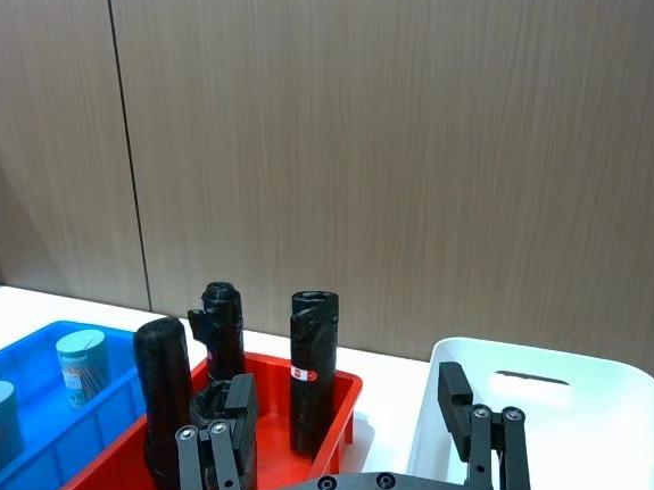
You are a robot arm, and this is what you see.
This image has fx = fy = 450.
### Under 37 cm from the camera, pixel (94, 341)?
No.

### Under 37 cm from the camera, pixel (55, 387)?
No.

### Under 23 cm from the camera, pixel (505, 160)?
No.

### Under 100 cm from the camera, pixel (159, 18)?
Yes.

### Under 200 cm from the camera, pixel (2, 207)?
Yes.

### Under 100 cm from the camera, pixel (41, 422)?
Yes.

